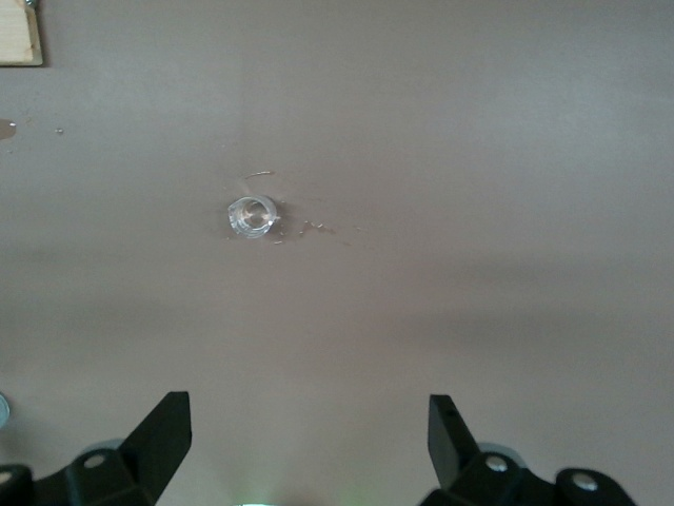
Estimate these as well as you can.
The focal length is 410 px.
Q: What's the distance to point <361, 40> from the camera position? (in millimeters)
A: Around 490 mm.
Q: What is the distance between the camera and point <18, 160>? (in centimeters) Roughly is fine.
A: Roughly 52 cm.
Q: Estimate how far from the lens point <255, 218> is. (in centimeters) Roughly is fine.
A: It's about 52 cm away.
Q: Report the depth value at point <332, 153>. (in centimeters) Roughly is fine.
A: 52 cm or so.
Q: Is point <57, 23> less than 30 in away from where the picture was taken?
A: yes
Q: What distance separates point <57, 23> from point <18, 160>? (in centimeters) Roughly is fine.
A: I get 18 cm.
